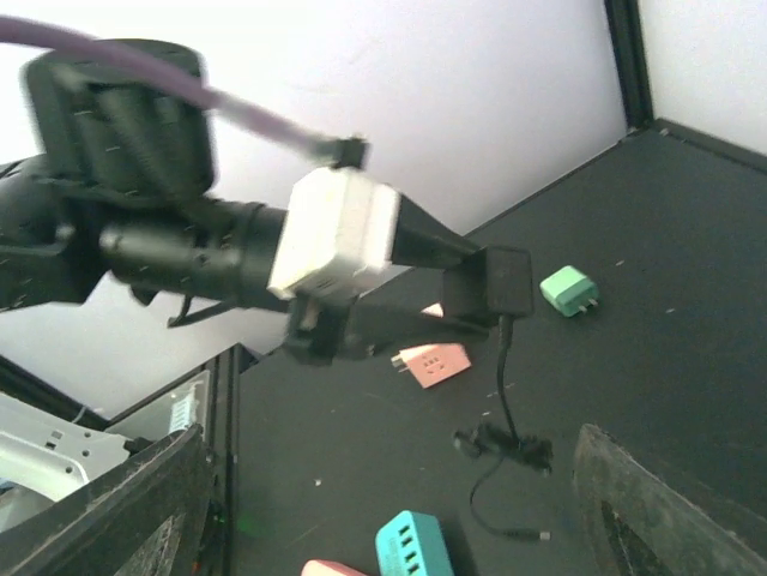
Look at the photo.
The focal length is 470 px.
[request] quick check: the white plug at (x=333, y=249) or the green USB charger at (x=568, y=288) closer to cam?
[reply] white plug
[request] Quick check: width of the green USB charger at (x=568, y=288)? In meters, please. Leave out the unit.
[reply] 0.046
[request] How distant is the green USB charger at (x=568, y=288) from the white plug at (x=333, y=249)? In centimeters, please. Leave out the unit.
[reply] 39.6
